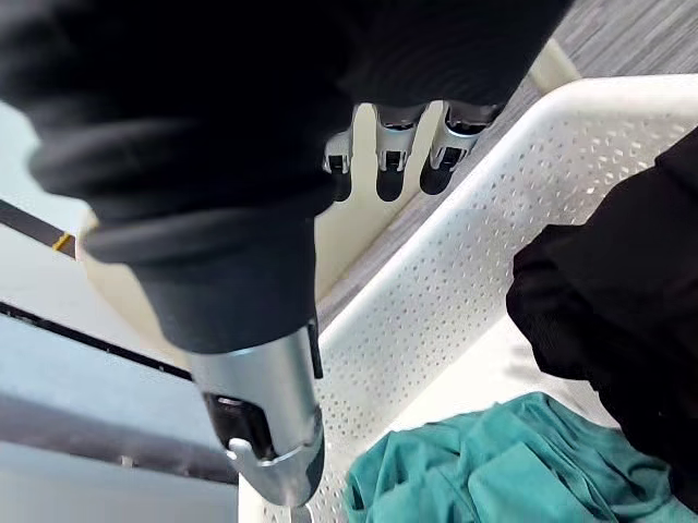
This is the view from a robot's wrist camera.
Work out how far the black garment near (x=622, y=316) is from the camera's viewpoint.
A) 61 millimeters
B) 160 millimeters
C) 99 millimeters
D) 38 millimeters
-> B)
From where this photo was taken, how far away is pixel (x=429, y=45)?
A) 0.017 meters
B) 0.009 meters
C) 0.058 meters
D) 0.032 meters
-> C)
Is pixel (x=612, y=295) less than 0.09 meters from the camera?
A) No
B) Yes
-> A)
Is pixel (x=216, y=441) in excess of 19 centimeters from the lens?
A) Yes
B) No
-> A)
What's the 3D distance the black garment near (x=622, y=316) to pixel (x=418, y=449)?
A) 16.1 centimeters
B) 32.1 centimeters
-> A)
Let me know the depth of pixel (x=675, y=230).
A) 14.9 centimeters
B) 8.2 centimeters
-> A)
